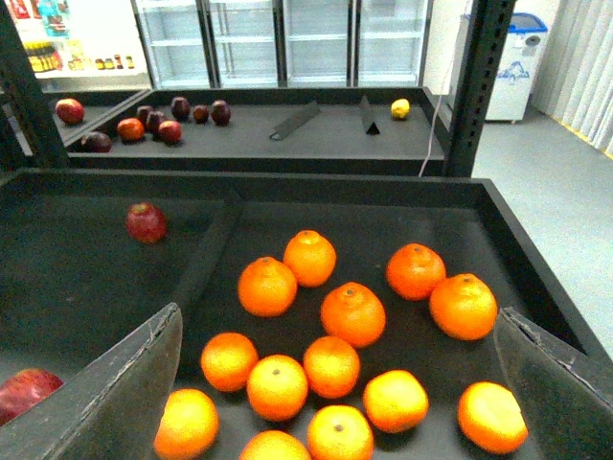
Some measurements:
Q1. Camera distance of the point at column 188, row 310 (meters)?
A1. ~0.611 m

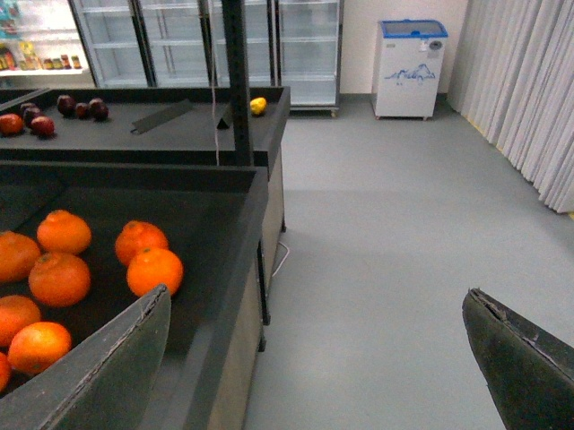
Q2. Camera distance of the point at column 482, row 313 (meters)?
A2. ~0.090 m

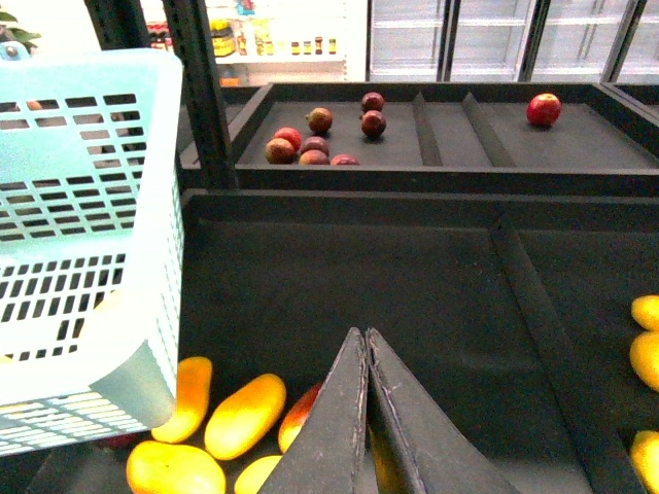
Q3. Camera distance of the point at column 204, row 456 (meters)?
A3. ~0.456 m

